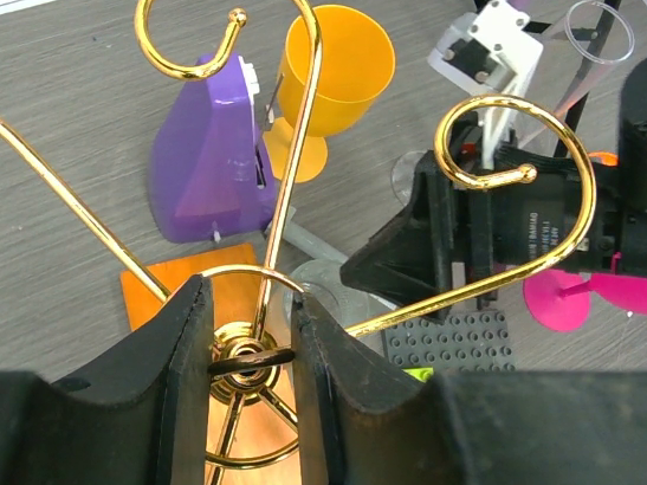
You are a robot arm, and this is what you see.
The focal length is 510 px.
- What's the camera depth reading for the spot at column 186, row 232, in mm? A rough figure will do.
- Roughly 449 millimeters.
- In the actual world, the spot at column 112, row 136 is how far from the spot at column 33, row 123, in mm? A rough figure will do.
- 76 millimeters or so.
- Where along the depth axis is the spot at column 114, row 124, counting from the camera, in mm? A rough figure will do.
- Roughly 485 millimeters.
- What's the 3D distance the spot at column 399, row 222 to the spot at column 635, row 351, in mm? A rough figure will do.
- Estimated: 396 millimeters.
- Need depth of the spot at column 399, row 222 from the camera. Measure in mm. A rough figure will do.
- Around 313 millimeters.
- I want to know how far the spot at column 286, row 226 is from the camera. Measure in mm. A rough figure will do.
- It's 479 millimeters away.
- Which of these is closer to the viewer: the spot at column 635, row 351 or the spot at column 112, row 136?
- Should be the spot at column 112, row 136.
